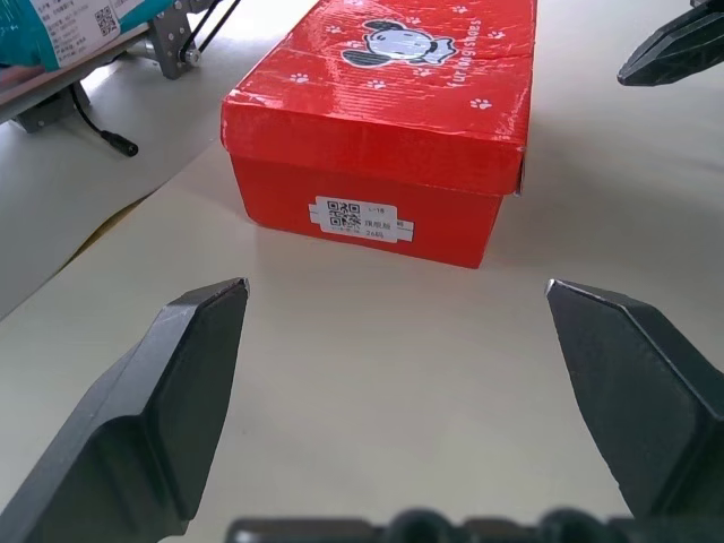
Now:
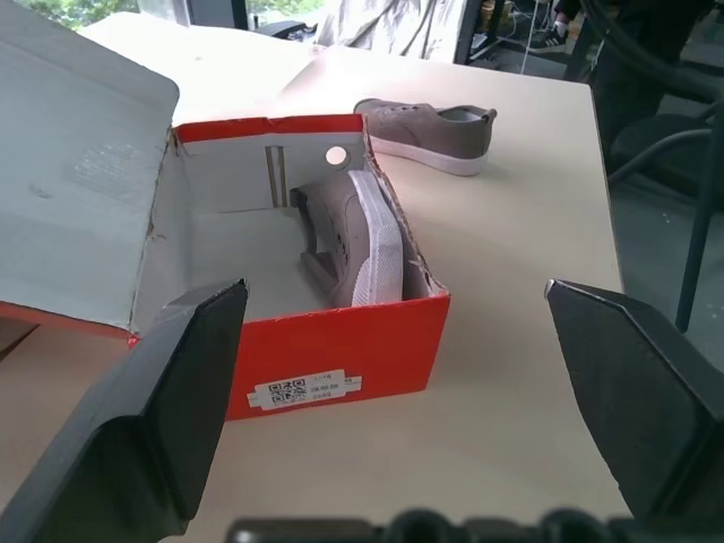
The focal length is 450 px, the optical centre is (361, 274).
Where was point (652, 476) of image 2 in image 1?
on the gripper
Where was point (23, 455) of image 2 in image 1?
[97, 300]
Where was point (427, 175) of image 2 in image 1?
hidden
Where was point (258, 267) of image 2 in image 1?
hidden
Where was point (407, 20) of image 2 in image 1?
out of view
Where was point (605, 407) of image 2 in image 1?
on the gripper
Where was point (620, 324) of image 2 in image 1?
on the gripper
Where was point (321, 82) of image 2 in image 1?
out of view
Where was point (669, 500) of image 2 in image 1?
on the gripper
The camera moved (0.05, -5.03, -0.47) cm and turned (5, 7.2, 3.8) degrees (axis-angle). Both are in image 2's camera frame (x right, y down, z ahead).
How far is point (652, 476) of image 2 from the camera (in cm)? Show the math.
Same point in image 1: it moves with the camera, so can't triangulate
Depth ≈ 6.8 cm
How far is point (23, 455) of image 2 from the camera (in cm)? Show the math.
Same point in image 1: (97, 300)
Lens distortion: small
With the camera's turn undone = (97, 300) rotated by (-5, -7.2, -3.8) degrees = (15, 365)
Disparity in y = 365 − 455 = -90 px
Pixels from centre = 365 − 274 = 91 px
Depth = (focal length × move down − pixels from centre × move ahead) ÷ disparity = (450 × (-5.03) − 91 × (-0.47)) ÷ (-90) = (-2263.5 − (-42.77)) ÷ (-90) = -2220.73 ÷ (-90) = 24.7 cm
